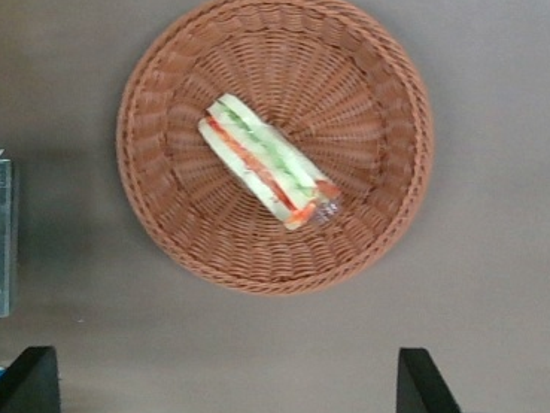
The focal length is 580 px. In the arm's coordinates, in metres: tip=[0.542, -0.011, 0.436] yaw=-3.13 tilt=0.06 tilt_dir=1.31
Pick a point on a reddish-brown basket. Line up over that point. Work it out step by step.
Reddish-brown basket: at (322, 73)
Going straight down, the gripper lands at: (266, 139)
Gap right in the image ≈ 0.054 m
Gap up in the image ≈ 0.053 m
Image right, in the arm's axes = (cos(yaw), sin(yaw)) = (cos(-3.13), sin(-3.13)) = (-1.000, -0.012)
Image up, in the arm's axes = (-sin(yaw), cos(yaw)) = (0.012, -1.000)
Move = gap right · image right + gap up · image up = 0.054 · (-1.000, -0.012) + 0.053 · (0.012, -1.000) = (-0.053, -0.054) m
Goal = tip + move = (0.542, -0.011) + (-0.053, -0.054) = (0.489, -0.065) m
Distance to move = √((-0.053)² + (-0.054)²) = 0.076 m
Already lined up (within 0.02 m)? 0.076 ≥ 0.02, so no
